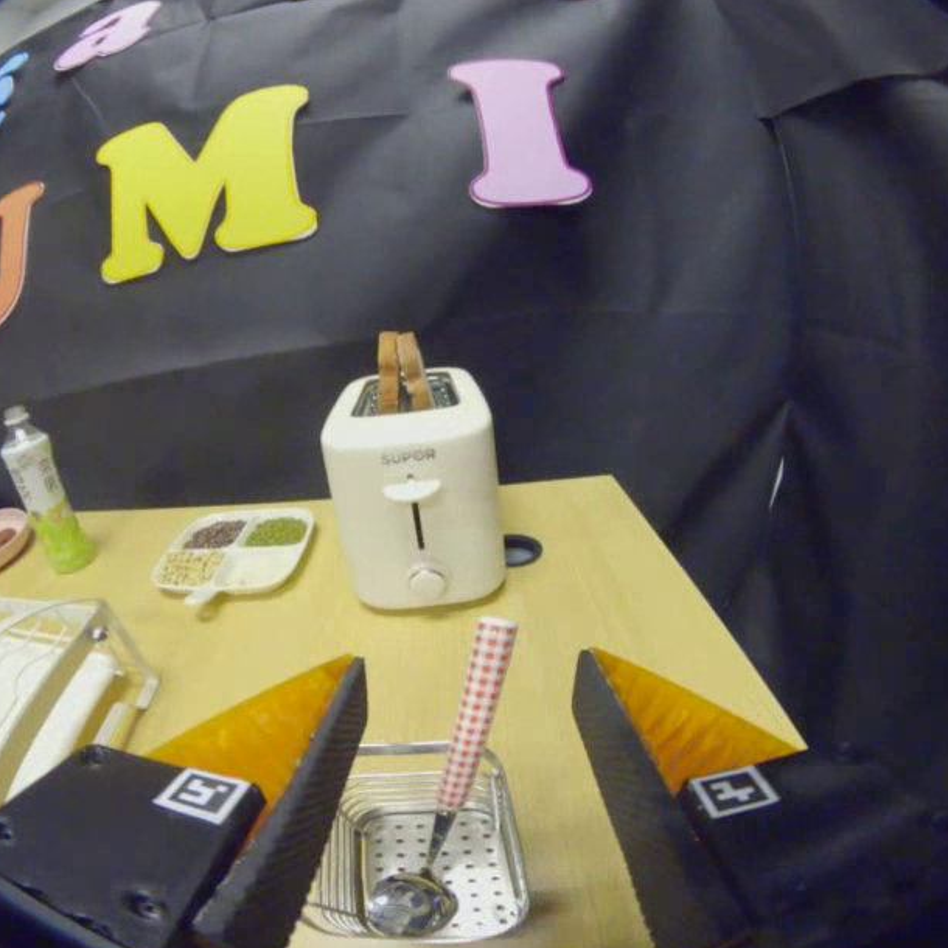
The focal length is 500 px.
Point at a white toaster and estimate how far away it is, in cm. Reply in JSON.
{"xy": [414, 465], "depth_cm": 32.9}
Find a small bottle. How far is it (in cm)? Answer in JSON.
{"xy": [47, 488], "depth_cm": 40.1}
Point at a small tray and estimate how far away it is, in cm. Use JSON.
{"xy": [254, 566], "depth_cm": 42.5}
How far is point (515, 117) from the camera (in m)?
0.521
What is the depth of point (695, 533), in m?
0.812
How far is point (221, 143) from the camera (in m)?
0.492
